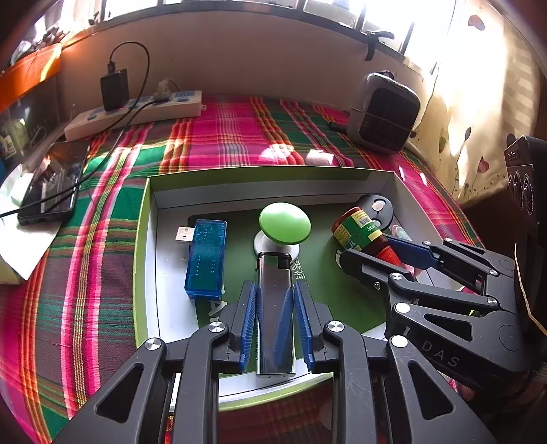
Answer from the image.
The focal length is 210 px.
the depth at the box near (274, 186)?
17.3 cm
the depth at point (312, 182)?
18.2 cm
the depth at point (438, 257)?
12.5 cm
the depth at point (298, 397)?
9.5 cm
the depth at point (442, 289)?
8.0 cm
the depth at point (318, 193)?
19.4 cm
